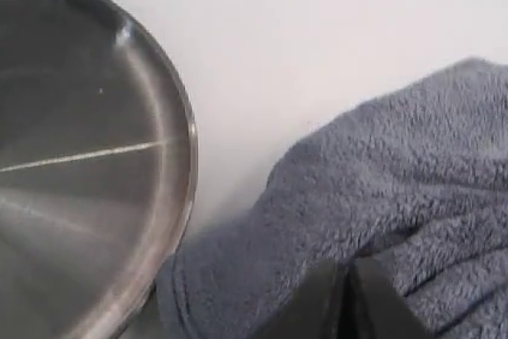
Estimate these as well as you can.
<question>Measuring x from the photo's centre, increasing to the left, is the towel at (x=504, y=230)'s horizontal error positive or negative?</question>
<answer>negative</answer>
<question>Laying a cloth over one half of the frame, right or left, which half leaves the part of the towel at (x=504, y=230) covered?</question>
<answer>right</answer>
